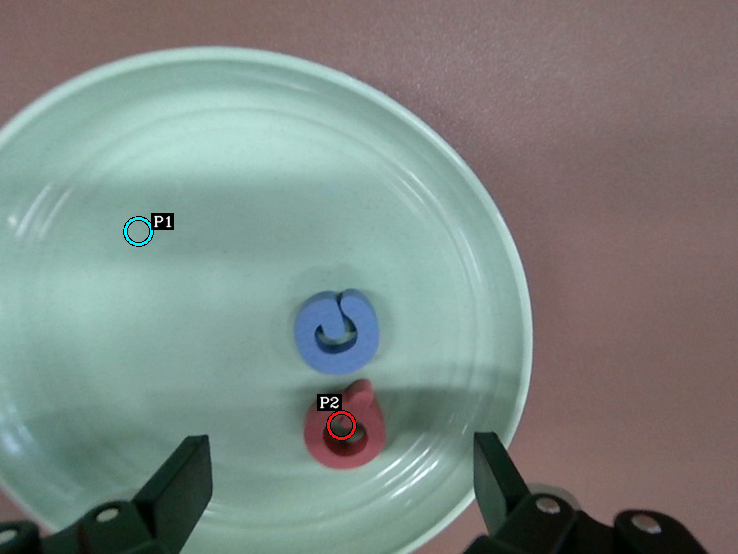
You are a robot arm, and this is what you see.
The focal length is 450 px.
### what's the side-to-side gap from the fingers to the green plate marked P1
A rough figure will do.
3 in to the left

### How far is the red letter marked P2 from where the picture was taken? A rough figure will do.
~7 in

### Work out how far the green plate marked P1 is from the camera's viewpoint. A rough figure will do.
~6 in

